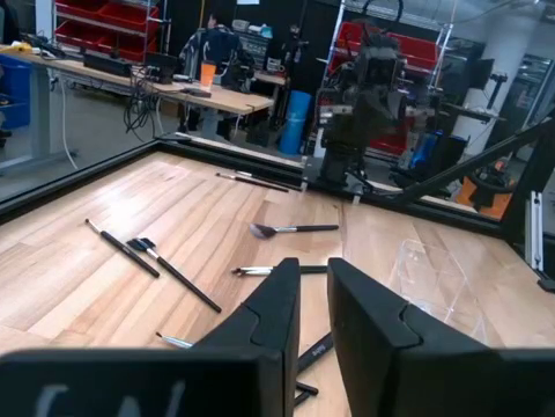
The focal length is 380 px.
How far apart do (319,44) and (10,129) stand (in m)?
3.053

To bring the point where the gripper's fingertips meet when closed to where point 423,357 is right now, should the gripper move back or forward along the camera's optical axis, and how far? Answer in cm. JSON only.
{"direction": "back", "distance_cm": 5.7}

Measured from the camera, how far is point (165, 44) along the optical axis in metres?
4.633

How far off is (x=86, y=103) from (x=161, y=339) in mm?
4667

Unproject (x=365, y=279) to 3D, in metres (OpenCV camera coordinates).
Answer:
(0.020, 0.016, 0.086)

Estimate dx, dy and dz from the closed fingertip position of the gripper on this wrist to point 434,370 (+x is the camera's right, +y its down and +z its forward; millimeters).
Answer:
(9, 0, -63)

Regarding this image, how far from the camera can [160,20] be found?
4524 mm

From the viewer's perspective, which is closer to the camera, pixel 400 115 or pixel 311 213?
pixel 400 115

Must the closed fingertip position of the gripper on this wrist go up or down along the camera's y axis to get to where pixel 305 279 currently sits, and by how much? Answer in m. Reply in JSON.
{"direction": "down", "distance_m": 0.065}

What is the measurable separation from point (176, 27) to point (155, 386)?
5.288 meters

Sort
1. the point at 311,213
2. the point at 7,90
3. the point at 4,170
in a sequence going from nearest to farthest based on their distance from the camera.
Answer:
the point at 311,213 < the point at 4,170 < the point at 7,90

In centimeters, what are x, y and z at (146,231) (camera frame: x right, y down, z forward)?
(-16.5, 2.8, 47.1)

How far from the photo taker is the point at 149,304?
1.152 feet

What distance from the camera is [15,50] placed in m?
2.034

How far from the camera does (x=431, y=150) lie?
3.862m

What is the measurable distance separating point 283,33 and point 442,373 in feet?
15.536

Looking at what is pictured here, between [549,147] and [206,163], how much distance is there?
25.43 inches

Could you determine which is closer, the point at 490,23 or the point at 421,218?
the point at 421,218

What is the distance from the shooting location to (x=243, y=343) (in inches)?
2.39

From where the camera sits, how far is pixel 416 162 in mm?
3898

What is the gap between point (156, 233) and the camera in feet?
1.545

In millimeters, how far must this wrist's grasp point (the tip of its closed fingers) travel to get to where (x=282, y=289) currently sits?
29

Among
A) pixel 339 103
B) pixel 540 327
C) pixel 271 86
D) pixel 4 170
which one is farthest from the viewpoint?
pixel 271 86

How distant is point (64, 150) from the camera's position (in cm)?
287.4

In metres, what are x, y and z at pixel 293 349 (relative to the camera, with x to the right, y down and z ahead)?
(0.003, 0.030, 0.079)

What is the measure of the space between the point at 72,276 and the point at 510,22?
4954 millimetres

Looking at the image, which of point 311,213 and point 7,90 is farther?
point 7,90
